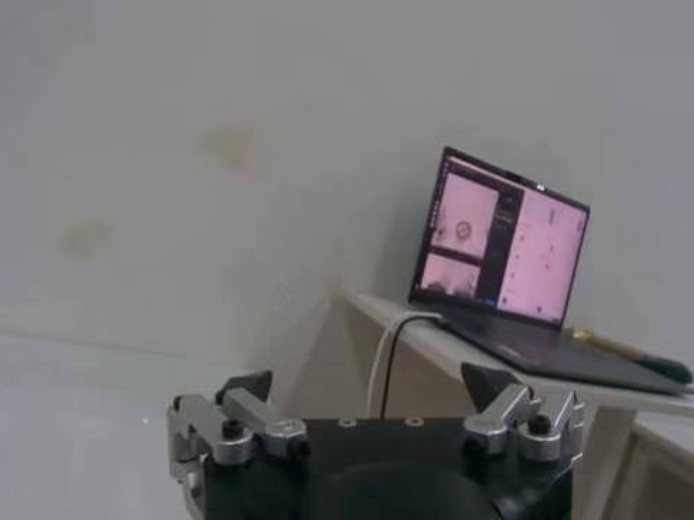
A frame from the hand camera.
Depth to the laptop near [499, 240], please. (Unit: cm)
80.1 centimeters.
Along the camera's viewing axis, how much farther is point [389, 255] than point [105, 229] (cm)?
17.3 centimeters.
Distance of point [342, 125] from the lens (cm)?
75.3 centimeters.
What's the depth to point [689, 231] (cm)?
107.8 centimeters.
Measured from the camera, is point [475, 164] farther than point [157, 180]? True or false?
True.
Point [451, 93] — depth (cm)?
81.6 centimeters.
